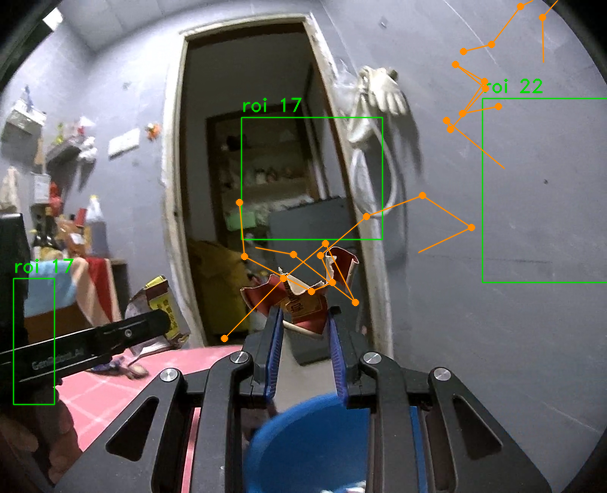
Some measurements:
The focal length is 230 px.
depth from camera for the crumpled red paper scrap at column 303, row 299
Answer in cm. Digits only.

11.7

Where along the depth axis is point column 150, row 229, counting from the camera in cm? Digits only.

73.9

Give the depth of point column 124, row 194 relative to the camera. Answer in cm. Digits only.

71.8

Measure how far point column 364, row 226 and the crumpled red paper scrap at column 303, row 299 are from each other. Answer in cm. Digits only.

77.4

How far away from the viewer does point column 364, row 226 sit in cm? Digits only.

84.3

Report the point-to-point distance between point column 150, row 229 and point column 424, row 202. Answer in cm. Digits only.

94.9

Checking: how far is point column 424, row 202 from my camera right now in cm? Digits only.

63.6

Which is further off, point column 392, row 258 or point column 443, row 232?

point column 392, row 258

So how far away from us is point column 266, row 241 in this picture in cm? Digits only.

172.6

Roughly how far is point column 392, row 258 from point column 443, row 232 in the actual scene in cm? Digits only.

26.8

